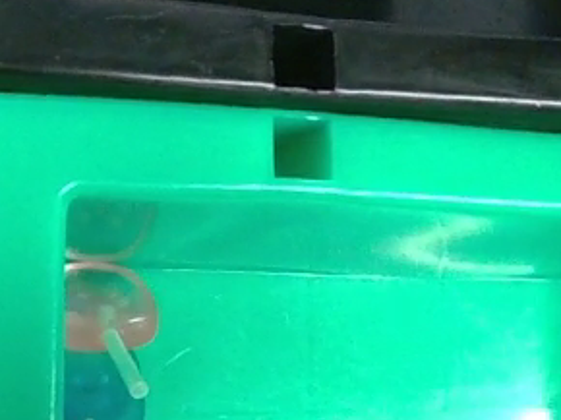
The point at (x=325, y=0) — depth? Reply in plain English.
Depth: 0.164 m.

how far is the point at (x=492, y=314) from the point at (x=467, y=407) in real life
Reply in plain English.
I get 0.020 m.

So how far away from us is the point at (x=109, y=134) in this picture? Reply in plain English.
0.076 m.

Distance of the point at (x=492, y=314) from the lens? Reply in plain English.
Roughly 0.163 m.

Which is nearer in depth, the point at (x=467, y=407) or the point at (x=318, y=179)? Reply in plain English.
The point at (x=318, y=179).

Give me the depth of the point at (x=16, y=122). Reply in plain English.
I'd estimate 0.074 m.

